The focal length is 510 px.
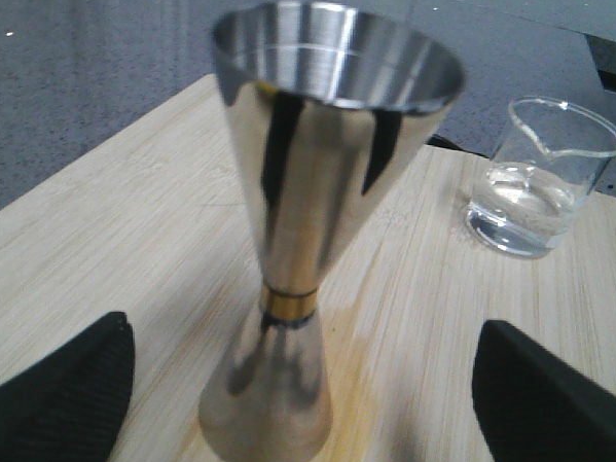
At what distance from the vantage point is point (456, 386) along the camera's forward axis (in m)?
0.179

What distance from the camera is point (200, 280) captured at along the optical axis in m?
0.200

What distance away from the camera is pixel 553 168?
22.0 cm

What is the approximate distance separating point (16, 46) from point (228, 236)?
0.264 meters

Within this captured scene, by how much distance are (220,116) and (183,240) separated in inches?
4.45

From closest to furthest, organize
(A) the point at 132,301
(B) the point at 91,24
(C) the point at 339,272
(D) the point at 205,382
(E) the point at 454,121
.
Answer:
(D) the point at 205,382 → (A) the point at 132,301 → (C) the point at 339,272 → (E) the point at 454,121 → (B) the point at 91,24

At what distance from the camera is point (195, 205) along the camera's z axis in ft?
0.774

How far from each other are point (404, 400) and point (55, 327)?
11.8 cm

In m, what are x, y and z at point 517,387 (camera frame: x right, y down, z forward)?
(0.038, 0.028, 0.094)

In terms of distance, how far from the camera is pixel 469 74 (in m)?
0.478

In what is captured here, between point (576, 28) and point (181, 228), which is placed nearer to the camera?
point (181, 228)

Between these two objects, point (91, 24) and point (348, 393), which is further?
point (91, 24)

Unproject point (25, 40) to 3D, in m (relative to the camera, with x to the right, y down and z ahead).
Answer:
(-0.210, -0.142, 0.375)

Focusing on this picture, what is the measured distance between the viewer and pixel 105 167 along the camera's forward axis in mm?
246

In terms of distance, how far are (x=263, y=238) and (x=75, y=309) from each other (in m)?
0.100

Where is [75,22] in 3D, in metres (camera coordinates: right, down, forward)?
(-0.193, -0.174, 0.418)

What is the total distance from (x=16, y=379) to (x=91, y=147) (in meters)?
0.232

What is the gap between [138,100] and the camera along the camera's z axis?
0.337 meters

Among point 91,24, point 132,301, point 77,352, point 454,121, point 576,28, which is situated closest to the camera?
point 77,352

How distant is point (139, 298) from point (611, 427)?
6.13 inches

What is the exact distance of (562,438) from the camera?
0.080 m

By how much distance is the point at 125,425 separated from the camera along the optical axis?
5.86 inches
